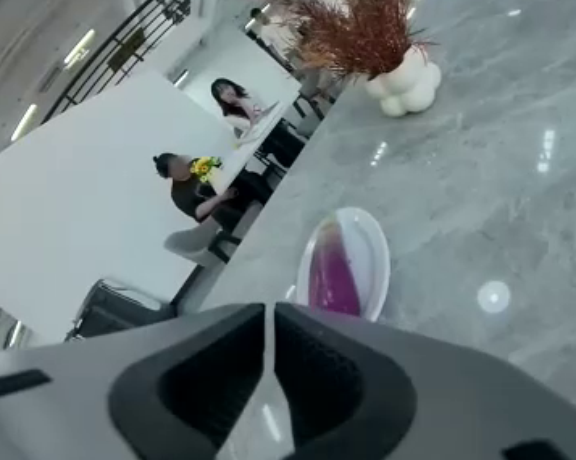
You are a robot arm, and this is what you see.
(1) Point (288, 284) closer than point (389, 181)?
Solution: no
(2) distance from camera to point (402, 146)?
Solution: 31.8 cm
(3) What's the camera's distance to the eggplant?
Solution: 25.3 cm
